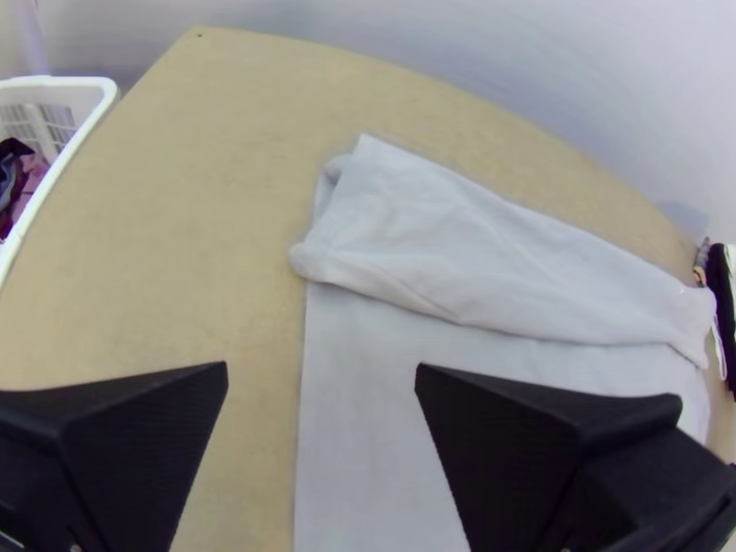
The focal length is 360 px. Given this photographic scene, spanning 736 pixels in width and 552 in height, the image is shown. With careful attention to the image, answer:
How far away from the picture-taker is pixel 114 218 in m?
0.225

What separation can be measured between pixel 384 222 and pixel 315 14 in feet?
1.230

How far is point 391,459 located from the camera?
8.49 inches

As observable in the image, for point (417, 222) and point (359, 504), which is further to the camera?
point (417, 222)

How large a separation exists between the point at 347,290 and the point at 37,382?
0.244m

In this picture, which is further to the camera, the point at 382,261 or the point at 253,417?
the point at 382,261

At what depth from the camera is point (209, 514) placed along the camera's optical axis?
16.9 cm

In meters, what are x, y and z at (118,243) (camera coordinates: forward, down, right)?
(0.219, -0.026, -0.186)

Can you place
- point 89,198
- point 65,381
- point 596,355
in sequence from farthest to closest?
point 596,355, point 89,198, point 65,381

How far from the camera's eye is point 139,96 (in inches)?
11.00

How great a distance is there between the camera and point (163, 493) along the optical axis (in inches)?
2.40

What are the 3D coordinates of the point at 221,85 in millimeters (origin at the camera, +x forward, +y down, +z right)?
(310, -201, -146)

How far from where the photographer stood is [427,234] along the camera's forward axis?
0.915 feet

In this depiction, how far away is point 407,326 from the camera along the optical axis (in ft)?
0.840

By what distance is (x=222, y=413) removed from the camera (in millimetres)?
198

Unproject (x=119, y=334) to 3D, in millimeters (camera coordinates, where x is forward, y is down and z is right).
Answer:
(196, 40, -166)

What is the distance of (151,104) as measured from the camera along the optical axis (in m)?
0.279

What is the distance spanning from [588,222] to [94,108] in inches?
24.89

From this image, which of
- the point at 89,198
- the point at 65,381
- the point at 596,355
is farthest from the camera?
the point at 596,355

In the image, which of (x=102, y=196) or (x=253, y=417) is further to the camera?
(x=102, y=196)

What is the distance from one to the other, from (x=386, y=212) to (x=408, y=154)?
0.262 ft

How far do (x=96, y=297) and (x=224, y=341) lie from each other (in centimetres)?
10.5

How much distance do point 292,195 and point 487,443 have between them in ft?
0.802
